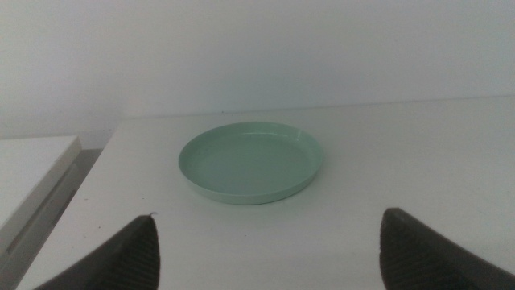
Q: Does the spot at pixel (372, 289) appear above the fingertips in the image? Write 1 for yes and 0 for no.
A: 0
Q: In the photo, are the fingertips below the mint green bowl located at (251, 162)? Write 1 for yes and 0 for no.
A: 1
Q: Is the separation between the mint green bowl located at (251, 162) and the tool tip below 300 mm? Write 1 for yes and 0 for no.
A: 0
